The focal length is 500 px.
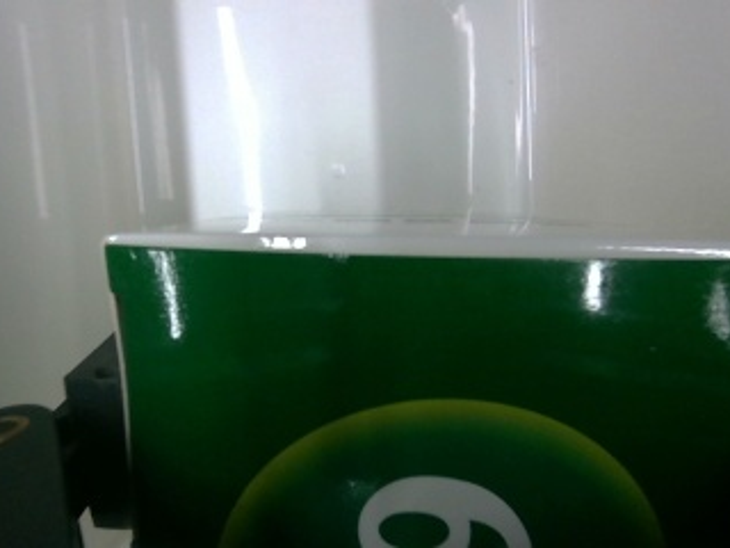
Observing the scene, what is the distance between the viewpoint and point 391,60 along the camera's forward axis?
0.19 meters

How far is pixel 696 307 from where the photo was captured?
0.06 metres

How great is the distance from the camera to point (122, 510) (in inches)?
3.00

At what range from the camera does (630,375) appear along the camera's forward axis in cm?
6.3

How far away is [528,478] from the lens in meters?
0.07

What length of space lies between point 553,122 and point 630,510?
0.16 metres

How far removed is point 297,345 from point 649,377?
0.04 metres

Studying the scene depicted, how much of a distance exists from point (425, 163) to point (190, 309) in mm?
146

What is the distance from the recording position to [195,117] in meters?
0.19

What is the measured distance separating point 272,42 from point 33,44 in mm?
89

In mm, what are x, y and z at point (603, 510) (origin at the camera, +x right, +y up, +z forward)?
(33, -32, 67)

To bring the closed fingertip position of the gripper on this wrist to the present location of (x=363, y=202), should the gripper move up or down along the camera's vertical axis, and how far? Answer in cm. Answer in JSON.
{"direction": "up", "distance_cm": 3.5}

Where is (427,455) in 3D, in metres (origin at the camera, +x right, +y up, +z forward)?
(0.008, -0.024, 0.066)

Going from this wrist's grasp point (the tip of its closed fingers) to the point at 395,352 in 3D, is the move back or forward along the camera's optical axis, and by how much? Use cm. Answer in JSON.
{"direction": "back", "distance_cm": 4.9}

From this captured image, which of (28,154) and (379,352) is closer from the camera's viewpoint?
(379,352)

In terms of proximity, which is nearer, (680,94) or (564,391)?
(564,391)

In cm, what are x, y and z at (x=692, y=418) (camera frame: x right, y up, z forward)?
(4.3, -1.9, 6.4)

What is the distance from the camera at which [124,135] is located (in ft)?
0.62

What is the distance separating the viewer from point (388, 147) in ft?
0.63

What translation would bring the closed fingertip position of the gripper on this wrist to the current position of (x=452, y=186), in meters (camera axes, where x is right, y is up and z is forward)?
(0.026, 0.041, 0.084)

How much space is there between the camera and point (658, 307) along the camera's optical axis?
0.201 feet

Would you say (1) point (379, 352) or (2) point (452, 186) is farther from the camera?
(2) point (452, 186)

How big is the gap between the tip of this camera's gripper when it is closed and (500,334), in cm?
5.1

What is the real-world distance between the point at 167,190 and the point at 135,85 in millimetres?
41

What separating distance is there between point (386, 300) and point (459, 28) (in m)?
0.16
